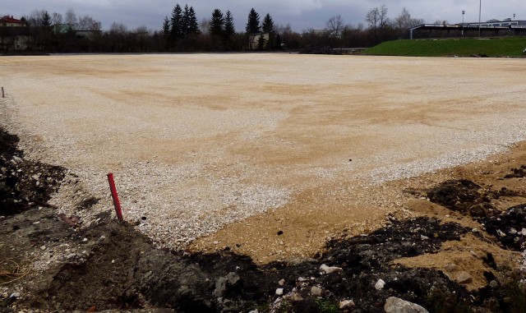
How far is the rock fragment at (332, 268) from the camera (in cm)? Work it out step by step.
Edges: (320, 266), (342, 270)
Actual size ≈ 31.0 cm
Size in the image = √((342 − 320)² + (270 − 266)²) = 22 px
Focal length ≈ 440 px
Distance from the camera = focal length × actual size ÷ size in the image = 440 × 31.0 ÷ 22 = 620.0 cm
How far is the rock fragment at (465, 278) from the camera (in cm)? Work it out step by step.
Edges: (456, 278), (472, 278)
Actual size ≈ 20.2 cm
Size in the image = 472 − 456 = 16 px
Distance from the camera = focal length × actual size ÷ size in the image = 440 × 20.2 ÷ 16 = 555.5 cm
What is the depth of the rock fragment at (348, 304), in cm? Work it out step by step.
Edges: (339, 305), (354, 303)
Actual size ≈ 18.5 cm
Size in the image = √((354 − 339)² + (305 − 303)²) = 15 px
Distance from the camera = focal length × actual size ÷ size in the image = 440 × 18.5 ÷ 15 = 542.7 cm
